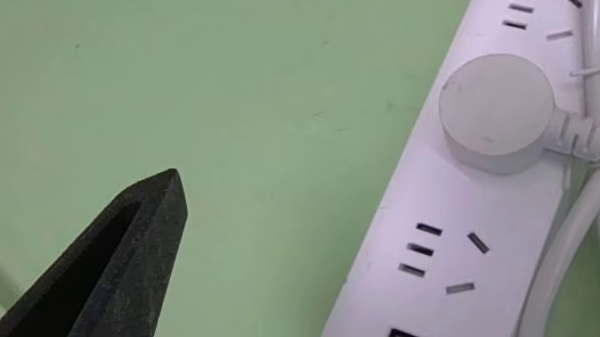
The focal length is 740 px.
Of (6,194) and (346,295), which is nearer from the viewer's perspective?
(346,295)

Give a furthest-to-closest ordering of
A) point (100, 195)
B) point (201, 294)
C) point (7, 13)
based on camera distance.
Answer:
point (7, 13) → point (100, 195) → point (201, 294)

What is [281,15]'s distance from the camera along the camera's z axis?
0.296 meters

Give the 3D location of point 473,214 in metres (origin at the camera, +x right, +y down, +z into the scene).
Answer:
(0.048, 0.013, 0.200)

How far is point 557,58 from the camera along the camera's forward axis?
214 millimetres

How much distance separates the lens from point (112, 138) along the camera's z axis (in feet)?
0.950

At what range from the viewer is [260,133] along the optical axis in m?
0.272

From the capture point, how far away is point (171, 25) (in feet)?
1.013

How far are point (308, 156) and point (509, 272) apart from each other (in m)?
0.094

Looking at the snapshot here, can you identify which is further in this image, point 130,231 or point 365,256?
point 365,256

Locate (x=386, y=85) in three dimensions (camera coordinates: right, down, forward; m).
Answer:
(0.032, -0.029, 0.267)

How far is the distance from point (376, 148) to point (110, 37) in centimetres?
12.7

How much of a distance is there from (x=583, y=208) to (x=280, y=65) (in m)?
0.136

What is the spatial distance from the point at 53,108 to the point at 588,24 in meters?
0.203

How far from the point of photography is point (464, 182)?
20.5cm

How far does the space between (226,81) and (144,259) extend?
0.189 metres

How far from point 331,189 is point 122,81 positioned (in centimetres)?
10.1

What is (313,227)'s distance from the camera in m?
0.248

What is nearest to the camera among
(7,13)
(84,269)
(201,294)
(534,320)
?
(84,269)

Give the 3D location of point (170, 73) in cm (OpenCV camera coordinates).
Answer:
(-4.8, -3.6, 29.7)

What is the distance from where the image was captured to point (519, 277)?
0.617 ft

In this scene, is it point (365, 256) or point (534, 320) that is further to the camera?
point (365, 256)

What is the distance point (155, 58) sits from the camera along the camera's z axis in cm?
30.3
